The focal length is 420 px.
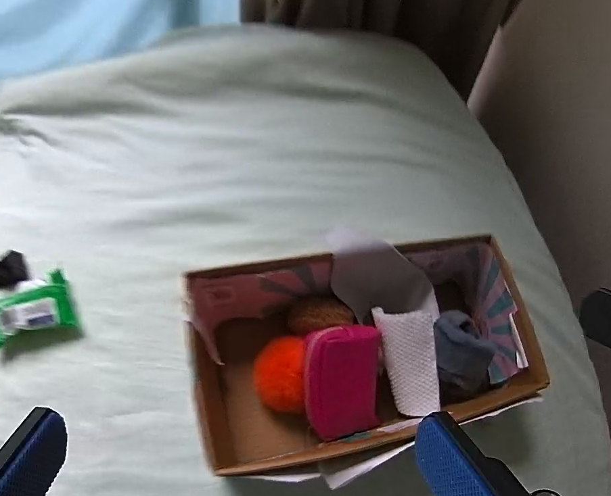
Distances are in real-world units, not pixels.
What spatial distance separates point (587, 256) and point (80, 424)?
2.709ft

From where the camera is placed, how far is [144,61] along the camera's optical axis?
2.049 ft

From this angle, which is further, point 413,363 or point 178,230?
point 178,230

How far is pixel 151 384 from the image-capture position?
39.5 cm

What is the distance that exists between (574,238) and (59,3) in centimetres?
118.6

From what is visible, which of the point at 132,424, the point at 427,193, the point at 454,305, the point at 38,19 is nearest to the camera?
the point at 132,424

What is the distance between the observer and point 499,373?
41.8 centimetres

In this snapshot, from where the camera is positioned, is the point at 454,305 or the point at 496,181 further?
the point at 496,181

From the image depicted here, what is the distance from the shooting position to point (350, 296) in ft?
1.421

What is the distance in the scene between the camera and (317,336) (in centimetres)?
36.5

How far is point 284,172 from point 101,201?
25.2cm

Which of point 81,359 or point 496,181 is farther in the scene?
point 496,181

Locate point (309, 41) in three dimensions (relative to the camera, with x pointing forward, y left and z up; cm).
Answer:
(69.5, -1.9, 37.6)

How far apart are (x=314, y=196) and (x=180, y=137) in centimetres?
21.6

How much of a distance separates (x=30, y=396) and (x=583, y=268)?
2.891 feet

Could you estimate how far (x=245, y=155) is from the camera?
1.894 ft

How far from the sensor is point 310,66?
0.672 m

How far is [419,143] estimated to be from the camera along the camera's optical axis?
634mm

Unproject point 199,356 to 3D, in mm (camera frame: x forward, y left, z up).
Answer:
(356, 94, -97)

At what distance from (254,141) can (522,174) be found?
0.569m

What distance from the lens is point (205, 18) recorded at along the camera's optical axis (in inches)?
34.33

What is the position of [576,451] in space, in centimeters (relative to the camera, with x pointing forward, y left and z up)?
(41.2, -36.8, -24.4)

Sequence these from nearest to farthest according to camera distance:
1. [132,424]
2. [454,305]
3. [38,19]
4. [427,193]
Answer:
1. [132,424]
2. [454,305]
3. [427,193]
4. [38,19]
